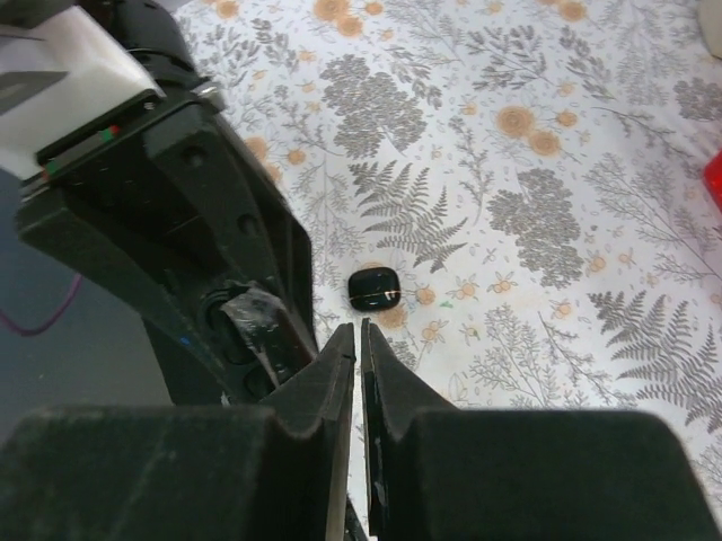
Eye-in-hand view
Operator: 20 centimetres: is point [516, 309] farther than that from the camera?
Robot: Yes.
